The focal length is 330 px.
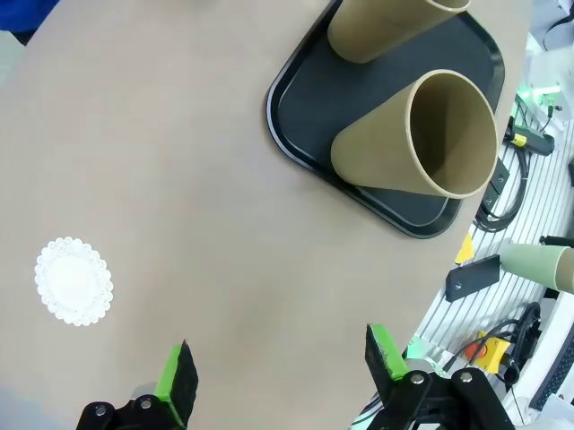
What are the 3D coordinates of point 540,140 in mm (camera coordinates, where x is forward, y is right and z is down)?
(518, 547, -172)

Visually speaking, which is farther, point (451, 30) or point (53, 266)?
point (451, 30)

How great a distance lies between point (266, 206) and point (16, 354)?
0.34 meters

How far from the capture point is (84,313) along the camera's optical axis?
10.92 inches

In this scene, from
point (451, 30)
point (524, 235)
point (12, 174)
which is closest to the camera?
point (12, 174)

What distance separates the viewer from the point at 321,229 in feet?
1.07

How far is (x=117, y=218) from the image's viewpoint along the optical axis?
0.28 meters

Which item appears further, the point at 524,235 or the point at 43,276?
the point at 524,235

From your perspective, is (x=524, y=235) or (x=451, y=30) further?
(x=524, y=235)

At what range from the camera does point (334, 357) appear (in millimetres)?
345

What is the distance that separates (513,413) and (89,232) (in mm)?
983

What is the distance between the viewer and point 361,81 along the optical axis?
317 millimetres

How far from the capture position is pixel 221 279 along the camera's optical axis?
30.7cm

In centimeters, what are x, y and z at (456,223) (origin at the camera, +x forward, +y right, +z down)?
(36.7, 21.9, 0.2)

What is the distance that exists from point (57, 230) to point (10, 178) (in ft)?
0.26

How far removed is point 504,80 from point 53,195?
60.0cm

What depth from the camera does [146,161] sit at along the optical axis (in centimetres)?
28.0

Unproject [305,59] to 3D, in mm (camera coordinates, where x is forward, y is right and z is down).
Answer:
(302, 24, -164)

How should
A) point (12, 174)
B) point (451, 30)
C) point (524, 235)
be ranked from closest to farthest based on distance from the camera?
point (12, 174), point (451, 30), point (524, 235)

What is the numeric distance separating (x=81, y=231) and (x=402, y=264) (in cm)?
34.1

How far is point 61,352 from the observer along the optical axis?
10.75 inches

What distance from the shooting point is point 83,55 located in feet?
0.83

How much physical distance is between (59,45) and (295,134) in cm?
26.8
